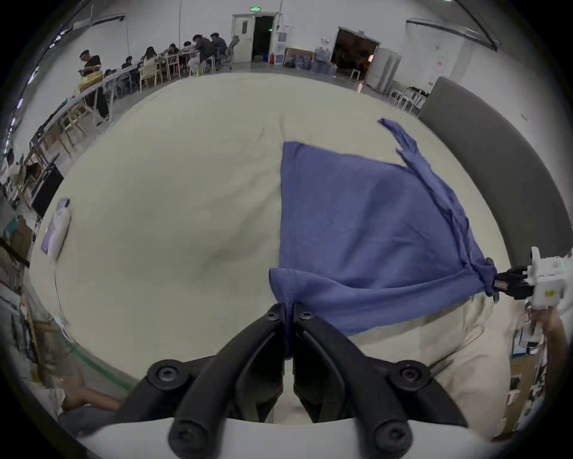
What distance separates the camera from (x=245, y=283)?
18.9 cm

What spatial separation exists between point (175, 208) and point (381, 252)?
1.056ft

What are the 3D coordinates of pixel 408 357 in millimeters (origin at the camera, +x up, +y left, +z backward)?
(-188, -179, -160)

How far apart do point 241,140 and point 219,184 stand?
14.0 centimetres

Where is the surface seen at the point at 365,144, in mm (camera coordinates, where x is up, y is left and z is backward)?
(239, -220, -407)

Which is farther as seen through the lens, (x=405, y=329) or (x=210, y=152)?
(x=210, y=152)

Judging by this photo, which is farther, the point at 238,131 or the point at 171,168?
the point at 238,131

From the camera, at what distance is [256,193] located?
258mm

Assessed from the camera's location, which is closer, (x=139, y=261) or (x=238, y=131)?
(x=139, y=261)

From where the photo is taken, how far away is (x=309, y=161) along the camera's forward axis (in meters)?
0.308

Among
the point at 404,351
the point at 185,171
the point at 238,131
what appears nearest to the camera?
the point at 404,351

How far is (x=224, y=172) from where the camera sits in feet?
0.896

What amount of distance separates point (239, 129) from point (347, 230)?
0.335 metres

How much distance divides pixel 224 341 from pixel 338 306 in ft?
0.444

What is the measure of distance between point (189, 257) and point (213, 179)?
13.7 centimetres

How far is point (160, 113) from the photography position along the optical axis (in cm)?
40.0

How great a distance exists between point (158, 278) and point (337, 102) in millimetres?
839

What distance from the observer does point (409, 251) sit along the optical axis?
0.241 meters

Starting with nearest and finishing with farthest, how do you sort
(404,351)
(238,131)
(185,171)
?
(404,351) < (185,171) < (238,131)

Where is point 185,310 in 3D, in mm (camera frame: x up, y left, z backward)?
(-93, 118, -161)

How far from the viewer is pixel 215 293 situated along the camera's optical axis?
177 millimetres

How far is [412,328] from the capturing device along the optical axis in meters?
0.186

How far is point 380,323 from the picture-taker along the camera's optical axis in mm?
183
